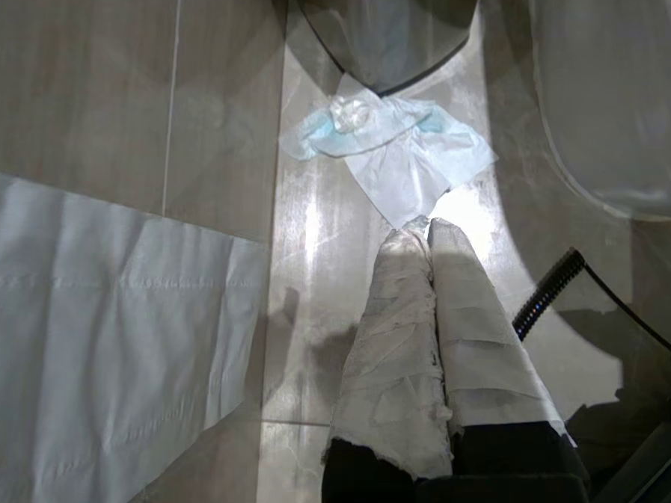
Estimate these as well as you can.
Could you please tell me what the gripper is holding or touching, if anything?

Its fingertips are at the edge of a crumpled white and light blue item on the floor, and they may be touching it.

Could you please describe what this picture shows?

A gripper with two pale, wrapped fingers reaches down towards a crumpled white and light blue disposable item on a shiny tiled floor, with a white hanging sheet or curtain on the left.

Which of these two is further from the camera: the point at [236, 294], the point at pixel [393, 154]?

The point at pixel [393, 154]

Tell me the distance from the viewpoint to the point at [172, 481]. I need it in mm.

401mm

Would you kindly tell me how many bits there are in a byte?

Eight bits

